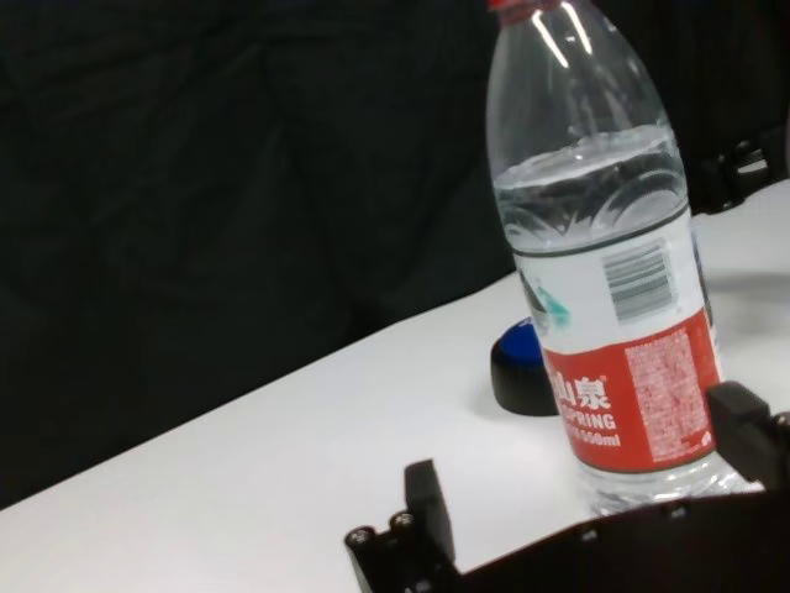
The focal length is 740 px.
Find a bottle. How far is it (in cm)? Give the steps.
Location: (588, 176)
Edge pixels: (516, 263), (691, 231)
Apparent size = √((691 - 516)² + (263 - 231)²) = 178 px
Real size ≈ 6.0 cm
Depth = focal length · real size / apparent size = 740 · 6.0 / 178 = 24.9 cm
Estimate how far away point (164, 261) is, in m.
0.548
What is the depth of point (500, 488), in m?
0.362
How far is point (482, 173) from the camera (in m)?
0.643
